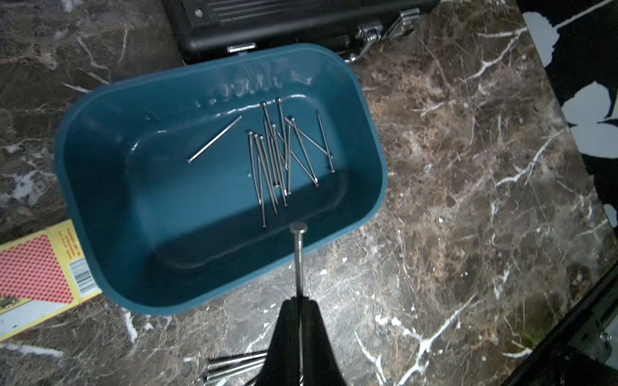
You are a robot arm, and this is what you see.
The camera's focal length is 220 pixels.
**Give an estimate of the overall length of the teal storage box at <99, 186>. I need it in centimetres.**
Best guess, 24.9 centimetres.

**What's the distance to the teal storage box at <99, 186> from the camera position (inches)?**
Looks like 7.2 inches.

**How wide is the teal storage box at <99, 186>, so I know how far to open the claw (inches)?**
6.6 inches, roughly.

